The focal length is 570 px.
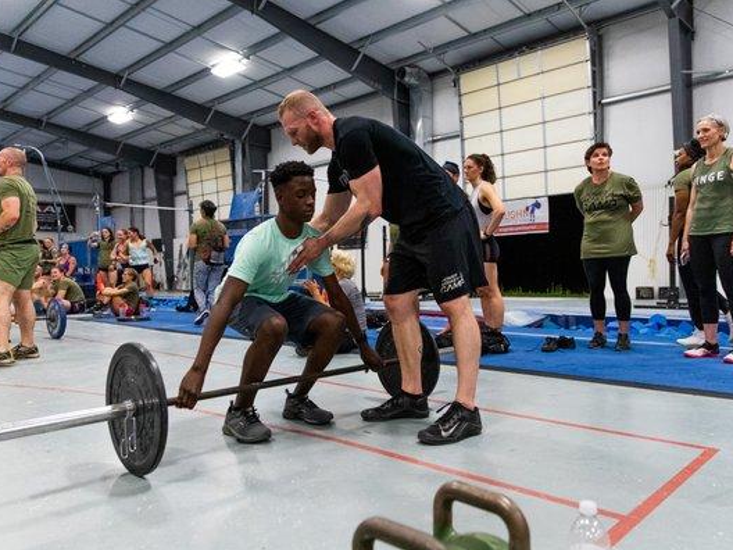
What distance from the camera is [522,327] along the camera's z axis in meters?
5.26

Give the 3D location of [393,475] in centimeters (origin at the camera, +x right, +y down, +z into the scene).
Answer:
(7, 55, 155)

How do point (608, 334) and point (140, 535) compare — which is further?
point (608, 334)

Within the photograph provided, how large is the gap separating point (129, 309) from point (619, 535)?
21.6 ft

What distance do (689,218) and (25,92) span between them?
1480 cm

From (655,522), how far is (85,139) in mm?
17415

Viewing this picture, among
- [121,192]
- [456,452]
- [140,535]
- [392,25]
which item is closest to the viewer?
[140,535]

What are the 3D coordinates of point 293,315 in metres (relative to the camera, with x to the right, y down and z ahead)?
(-0.27, 0.15, 2.12)

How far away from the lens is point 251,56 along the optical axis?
10603 mm

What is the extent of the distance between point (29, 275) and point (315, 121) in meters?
2.66

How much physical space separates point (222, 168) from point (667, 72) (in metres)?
10.9

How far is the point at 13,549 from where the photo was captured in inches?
46.2

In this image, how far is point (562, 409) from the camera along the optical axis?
2.21 meters

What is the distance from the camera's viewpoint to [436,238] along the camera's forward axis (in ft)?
6.36

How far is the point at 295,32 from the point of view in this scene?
9.26m

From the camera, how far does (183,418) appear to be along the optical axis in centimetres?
226

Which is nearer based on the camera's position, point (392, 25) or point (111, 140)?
point (392, 25)

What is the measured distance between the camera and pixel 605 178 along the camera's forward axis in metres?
3.53

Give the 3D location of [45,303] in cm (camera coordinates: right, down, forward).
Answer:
(-402, 36, 715)

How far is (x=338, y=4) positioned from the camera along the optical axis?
8.93 m

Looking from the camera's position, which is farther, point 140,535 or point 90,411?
point 90,411

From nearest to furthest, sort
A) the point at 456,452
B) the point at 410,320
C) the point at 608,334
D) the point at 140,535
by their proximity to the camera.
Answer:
the point at 140,535, the point at 456,452, the point at 410,320, the point at 608,334

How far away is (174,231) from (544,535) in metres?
17.1
